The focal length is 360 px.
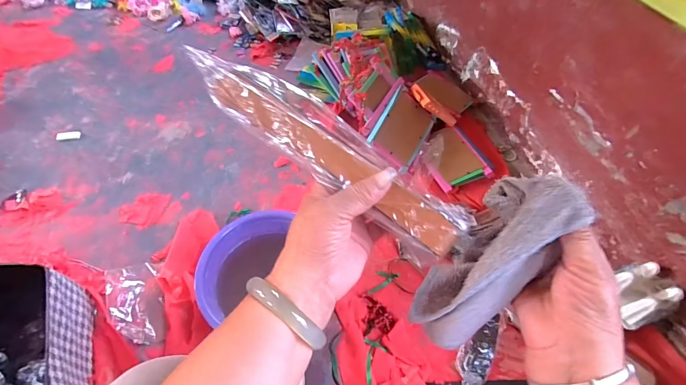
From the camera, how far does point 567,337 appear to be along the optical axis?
0.25 m

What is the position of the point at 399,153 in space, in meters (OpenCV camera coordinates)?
(0.170, -0.118, 1.097)

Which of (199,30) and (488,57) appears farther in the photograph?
(199,30)

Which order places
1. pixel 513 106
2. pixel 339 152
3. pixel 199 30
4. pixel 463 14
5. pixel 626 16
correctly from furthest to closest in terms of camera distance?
pixel 199 30 → pixel 463 14 → pixel 513 106 → pixel 626 16 → pixel 339 152

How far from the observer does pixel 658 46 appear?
738 mm

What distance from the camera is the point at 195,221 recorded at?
92.2 cm

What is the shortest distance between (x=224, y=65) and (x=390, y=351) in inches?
26.12

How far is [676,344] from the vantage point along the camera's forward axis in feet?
2.73

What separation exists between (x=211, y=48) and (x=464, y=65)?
0.97m

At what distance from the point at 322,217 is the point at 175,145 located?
0.95 meters

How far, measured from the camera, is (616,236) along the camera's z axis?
0.94m

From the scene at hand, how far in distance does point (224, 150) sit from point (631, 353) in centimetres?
113.2

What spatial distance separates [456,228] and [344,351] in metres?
0.59

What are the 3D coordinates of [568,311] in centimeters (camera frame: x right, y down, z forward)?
(16.0, 8.4, 25.6)

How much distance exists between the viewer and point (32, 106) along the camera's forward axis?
1.12m

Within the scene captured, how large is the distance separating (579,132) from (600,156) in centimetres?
8.2

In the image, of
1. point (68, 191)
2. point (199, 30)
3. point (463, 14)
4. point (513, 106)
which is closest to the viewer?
point (68, 191)

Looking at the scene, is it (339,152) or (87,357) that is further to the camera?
(87,357)

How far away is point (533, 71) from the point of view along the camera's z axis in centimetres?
104.8

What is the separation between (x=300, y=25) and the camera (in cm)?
141.7

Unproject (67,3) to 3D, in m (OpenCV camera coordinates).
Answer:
(-1.141, -0.783, 1.497)

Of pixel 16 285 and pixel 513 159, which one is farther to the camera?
pixel 513 159

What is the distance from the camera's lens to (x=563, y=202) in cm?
26.1
